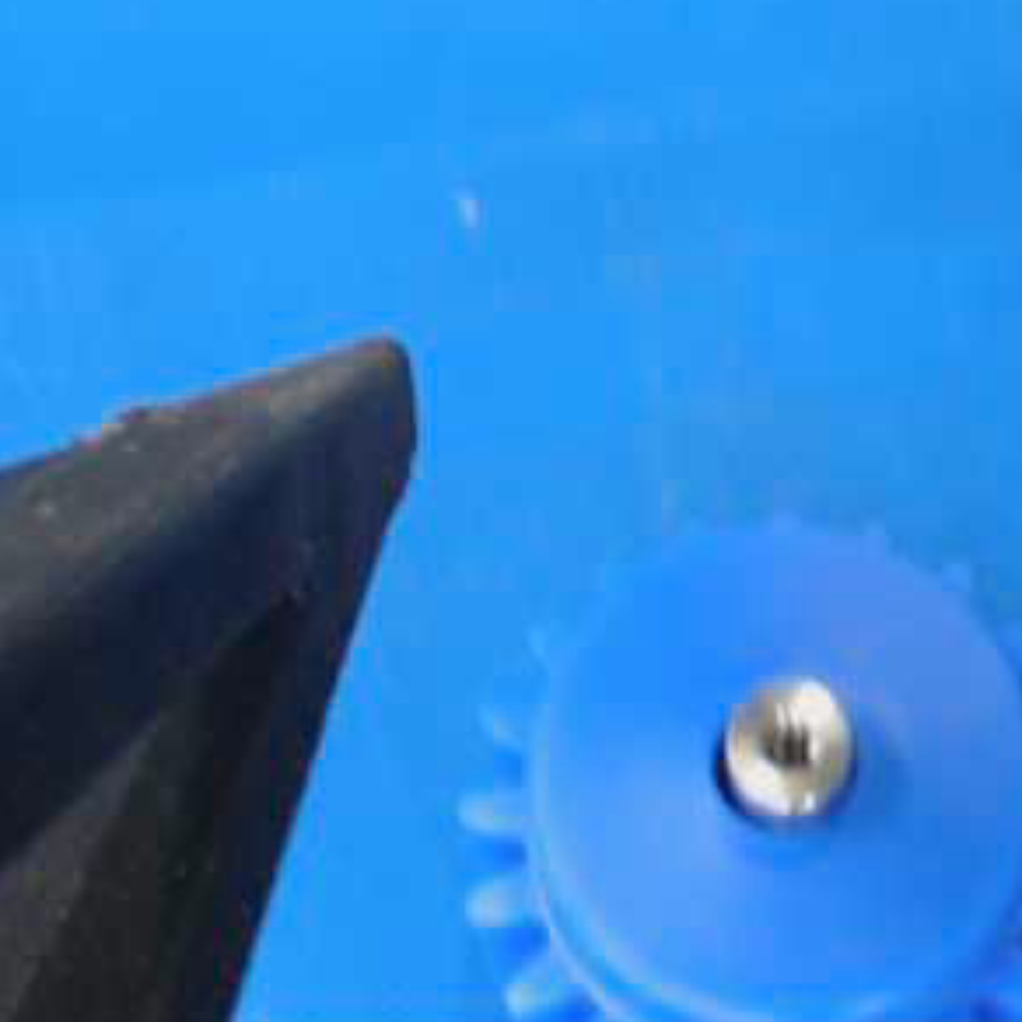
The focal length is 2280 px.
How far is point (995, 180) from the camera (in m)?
0.29
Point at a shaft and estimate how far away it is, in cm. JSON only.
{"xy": [789, 740], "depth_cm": 20.4}
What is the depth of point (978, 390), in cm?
27.2
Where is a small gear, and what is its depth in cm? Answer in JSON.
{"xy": [785, 834], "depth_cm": 20.1}
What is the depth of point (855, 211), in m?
0.29
